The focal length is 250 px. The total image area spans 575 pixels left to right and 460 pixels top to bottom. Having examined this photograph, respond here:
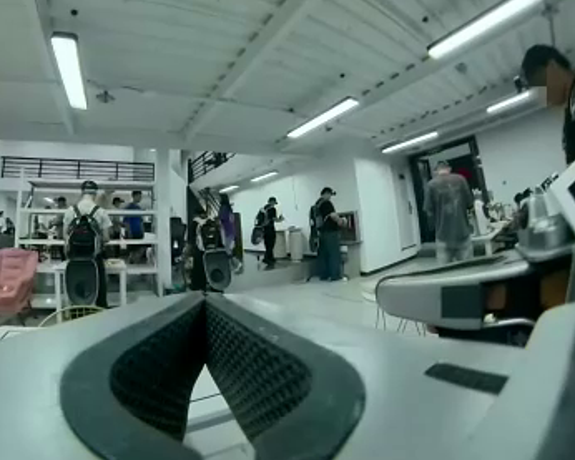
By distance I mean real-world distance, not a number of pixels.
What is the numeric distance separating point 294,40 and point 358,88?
4.789 ft

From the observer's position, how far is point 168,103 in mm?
2745

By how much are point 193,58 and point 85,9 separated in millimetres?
1130

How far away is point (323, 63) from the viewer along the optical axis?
2.473 metres

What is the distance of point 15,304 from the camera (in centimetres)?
164.6

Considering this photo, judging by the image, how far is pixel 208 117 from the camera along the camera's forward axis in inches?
118.56

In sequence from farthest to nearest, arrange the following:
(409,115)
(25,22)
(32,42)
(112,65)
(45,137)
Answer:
(409,115) → (45,137) → (112,65) → (32,42) → (25,22)

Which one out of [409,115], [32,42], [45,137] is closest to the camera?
[32,42]

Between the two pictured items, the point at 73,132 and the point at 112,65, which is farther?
the point at 73,132

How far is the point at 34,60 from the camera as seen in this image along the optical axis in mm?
1166

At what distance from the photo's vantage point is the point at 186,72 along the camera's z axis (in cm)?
213.3

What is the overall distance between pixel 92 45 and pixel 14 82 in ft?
3.988

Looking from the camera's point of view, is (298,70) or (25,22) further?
(298,70)

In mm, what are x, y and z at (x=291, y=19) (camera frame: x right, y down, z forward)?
(148, -1574, 1549)

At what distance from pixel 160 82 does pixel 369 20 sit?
2.248 metres

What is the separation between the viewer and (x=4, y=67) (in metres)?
1.039

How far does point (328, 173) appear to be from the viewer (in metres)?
5.577

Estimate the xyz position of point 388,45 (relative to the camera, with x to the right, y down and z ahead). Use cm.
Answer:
(119.2, -181.5, 226.4)

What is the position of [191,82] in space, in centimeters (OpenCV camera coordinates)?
(-99.7, -166.5, 234.9)

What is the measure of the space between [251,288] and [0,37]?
491.0cm

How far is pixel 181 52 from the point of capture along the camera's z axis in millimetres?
1810

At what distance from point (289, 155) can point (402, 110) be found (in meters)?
2.314

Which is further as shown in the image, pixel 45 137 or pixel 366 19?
pixel 45 137
